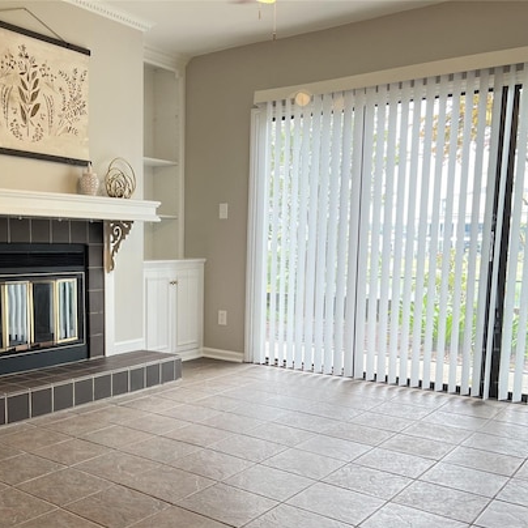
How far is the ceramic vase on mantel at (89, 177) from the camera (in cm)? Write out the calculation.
Edge pixels: (89, 162), (89, 195)
Physical size ≈ 21.9 cm
Size in pixels = 195 − 162 = 33 px
Focal length ≈ 620 px
Distance = focal length × physical size / size in pixels = 620 × 21.9 / 33 = 411.5 cm
